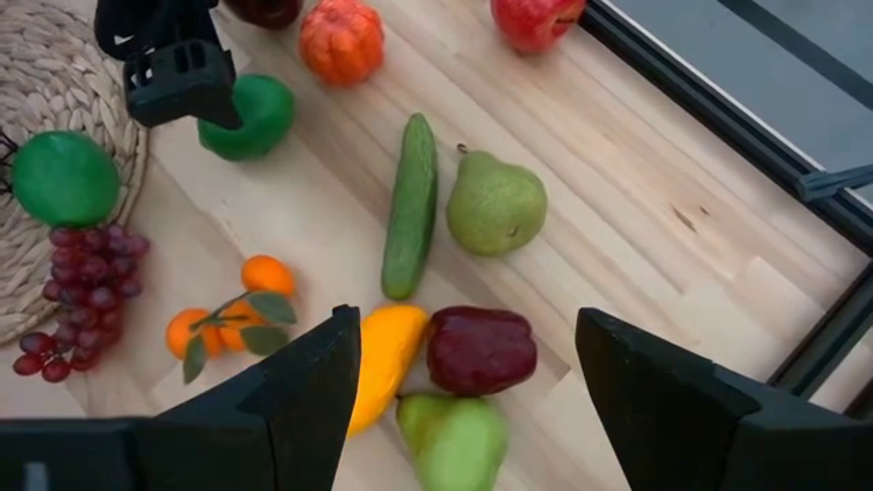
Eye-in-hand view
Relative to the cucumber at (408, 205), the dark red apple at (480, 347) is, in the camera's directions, 0.055 meters to the right, 0.107 meters down and 0.051 meters back.
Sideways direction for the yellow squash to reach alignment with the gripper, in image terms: right.
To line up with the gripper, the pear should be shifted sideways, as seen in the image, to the left.
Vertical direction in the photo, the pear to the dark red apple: down.
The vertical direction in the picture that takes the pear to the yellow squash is down.
